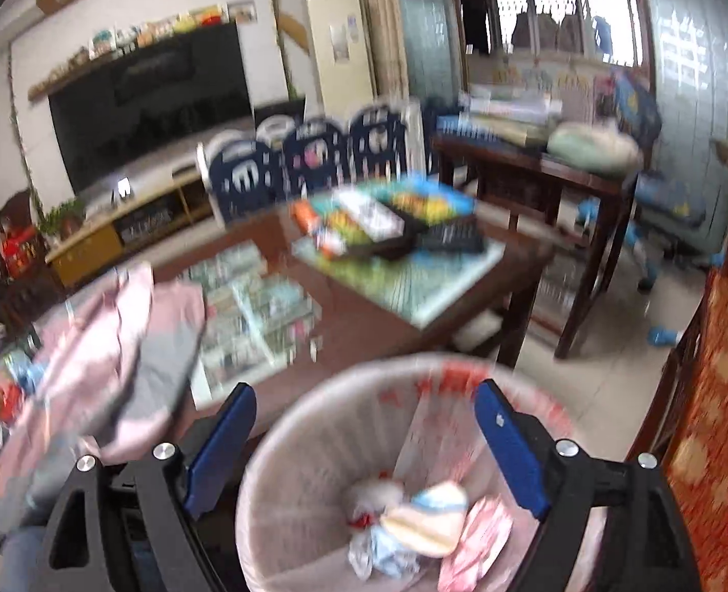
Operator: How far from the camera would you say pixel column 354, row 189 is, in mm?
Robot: 612
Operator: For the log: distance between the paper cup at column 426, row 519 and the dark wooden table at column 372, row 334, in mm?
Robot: 222
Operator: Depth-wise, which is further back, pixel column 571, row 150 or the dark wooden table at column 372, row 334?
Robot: pixel column 571, row 150
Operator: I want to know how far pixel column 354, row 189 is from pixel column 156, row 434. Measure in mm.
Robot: 544
